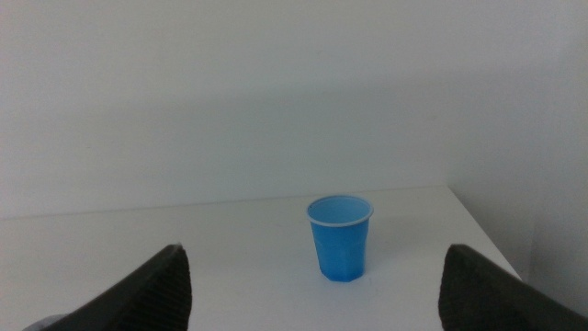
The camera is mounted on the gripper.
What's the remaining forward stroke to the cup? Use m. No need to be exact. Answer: 0.26m
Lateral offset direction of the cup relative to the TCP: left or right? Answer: right
